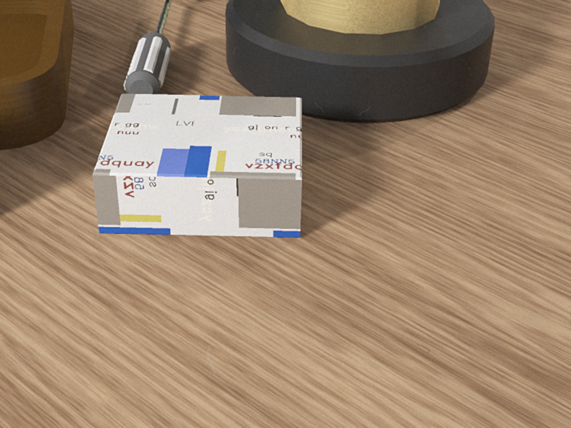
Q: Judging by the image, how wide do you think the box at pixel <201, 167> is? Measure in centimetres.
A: 7.8 centimetres
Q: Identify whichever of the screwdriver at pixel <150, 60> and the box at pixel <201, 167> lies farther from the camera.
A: the screwdriver
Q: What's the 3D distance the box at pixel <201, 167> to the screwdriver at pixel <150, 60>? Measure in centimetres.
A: 12.4 centimetres
